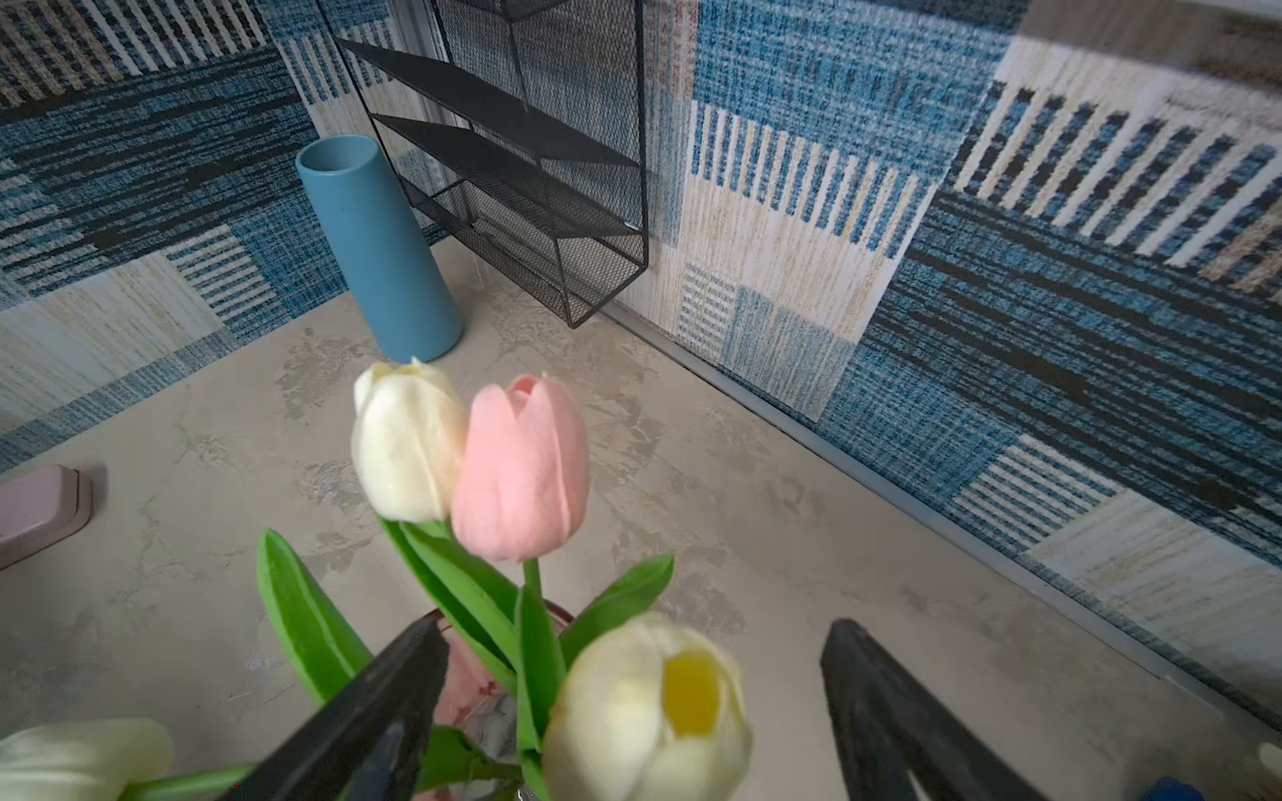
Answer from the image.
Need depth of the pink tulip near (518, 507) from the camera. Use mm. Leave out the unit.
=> 109
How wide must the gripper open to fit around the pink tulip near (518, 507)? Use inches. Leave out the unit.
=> 1.2
